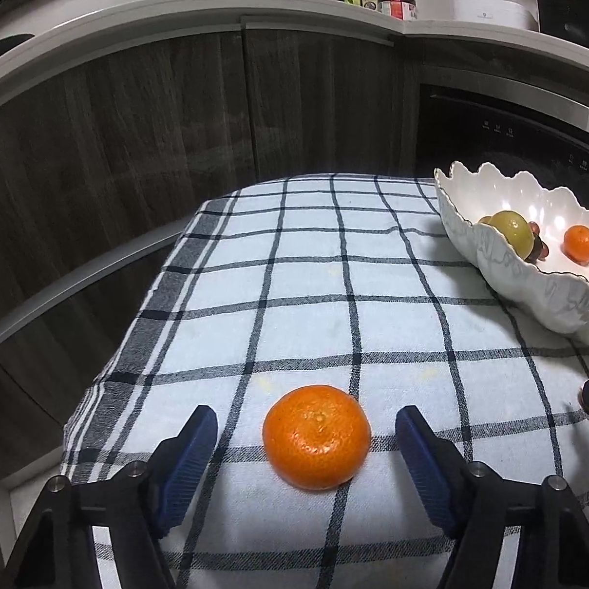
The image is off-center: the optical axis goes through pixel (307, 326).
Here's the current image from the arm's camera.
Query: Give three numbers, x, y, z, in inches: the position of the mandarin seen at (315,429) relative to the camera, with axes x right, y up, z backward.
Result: (0.2, -1.4, -4.2)
